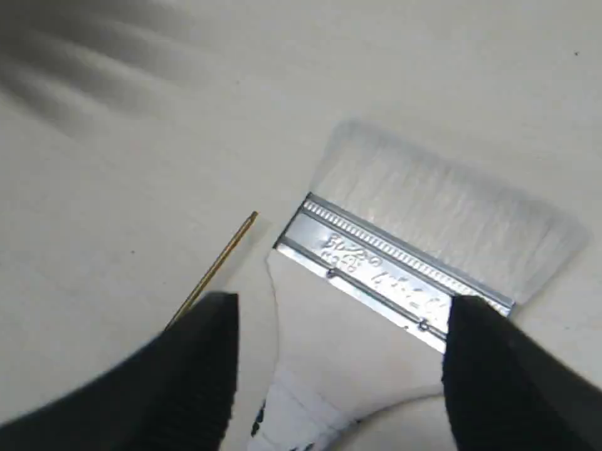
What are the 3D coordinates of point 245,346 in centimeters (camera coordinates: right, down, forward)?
(-2.3, 5.0, 23.5)

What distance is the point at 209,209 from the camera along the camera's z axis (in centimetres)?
26.8

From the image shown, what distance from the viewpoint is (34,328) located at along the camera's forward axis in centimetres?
27.7

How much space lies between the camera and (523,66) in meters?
0.237

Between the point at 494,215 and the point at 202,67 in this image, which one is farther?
the point at 202,67

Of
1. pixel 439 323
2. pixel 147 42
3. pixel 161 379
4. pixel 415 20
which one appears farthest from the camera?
pixel 147 42

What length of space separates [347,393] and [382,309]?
3.4cm

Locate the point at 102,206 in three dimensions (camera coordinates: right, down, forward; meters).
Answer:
(-0.101, -0.010, 0.293)

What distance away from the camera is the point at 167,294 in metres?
0.258

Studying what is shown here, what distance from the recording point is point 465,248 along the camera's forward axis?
216 millimetres

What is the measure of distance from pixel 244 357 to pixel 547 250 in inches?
4.97

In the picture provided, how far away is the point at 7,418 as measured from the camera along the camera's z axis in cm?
26.3

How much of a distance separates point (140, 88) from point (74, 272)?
107 millimetres

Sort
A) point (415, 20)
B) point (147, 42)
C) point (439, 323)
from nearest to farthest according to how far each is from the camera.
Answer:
point (439, 323) < point (415, 20) < point (147, 42)

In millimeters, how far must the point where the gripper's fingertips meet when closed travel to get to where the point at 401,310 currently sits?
100

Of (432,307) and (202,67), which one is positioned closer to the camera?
(432,307)

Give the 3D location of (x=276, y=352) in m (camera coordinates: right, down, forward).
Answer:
(-0.010, 0.051, 0.229)

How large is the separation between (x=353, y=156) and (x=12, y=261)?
18.6 cm

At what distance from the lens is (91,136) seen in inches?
12.41

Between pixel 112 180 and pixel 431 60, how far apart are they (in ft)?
0.563

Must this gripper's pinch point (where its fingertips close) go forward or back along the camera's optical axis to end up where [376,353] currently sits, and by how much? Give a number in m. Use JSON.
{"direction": "forward", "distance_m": 0.092}

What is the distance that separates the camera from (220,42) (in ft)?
1.016

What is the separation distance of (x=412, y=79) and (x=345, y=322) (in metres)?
0.116

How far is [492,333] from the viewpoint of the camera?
0.095 meters

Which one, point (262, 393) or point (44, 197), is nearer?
point (262, 393)

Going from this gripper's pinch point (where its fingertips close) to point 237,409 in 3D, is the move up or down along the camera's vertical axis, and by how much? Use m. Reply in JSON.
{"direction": "down", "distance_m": 0.049}

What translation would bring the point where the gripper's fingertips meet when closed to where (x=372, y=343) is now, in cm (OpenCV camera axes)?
(1.9, 2.2, 9.4)
